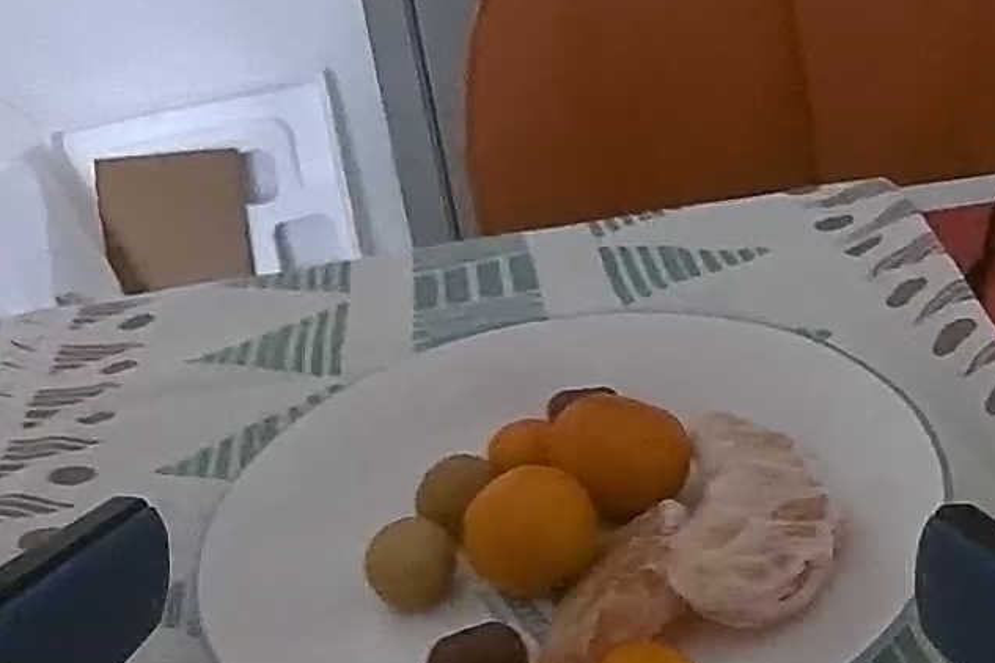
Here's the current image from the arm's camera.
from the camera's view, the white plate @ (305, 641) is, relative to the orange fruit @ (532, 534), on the left.
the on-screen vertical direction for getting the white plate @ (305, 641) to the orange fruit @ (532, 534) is up
